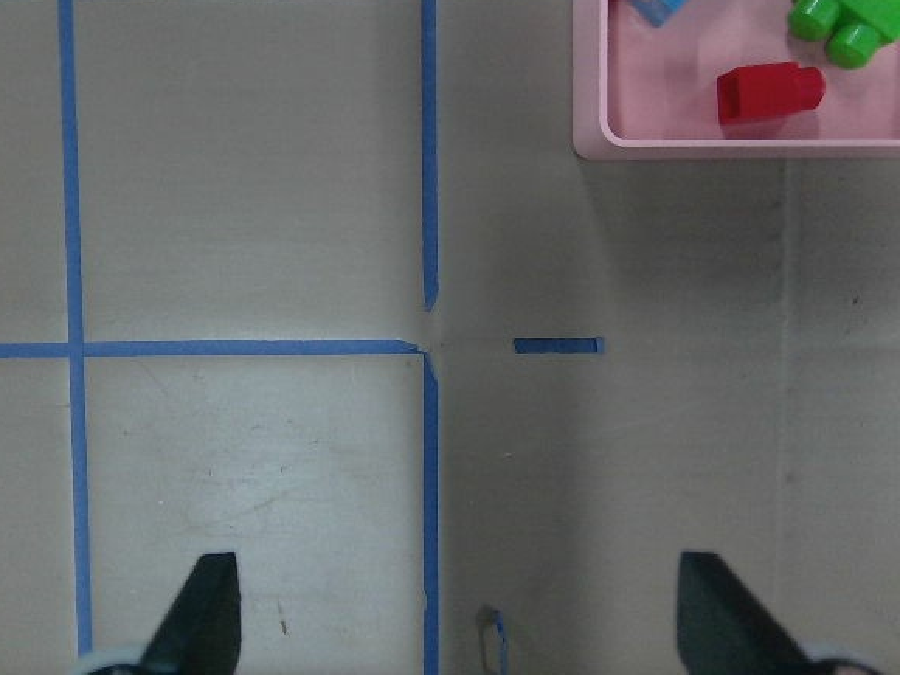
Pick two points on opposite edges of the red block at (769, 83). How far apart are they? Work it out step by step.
Physical span ≈ 3.3 cm
Edge pixels: (767, 64), (774, 118)
Span in the image = sqrt((774 - 767)^2 + (118 - 64)^2) = 54 px
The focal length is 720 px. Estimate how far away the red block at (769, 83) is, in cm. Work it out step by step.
Distance = focal length * physical span / span in the image = 720 * 3.3 / 54 = 44.0 cm
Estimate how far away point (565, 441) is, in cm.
49.0
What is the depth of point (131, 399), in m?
0.49
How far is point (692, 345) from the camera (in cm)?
48.7
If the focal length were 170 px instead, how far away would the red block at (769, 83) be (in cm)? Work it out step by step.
Distance = focal length * physical span / span in the image = 170 * 3.3 / 54 = 10.4 cm
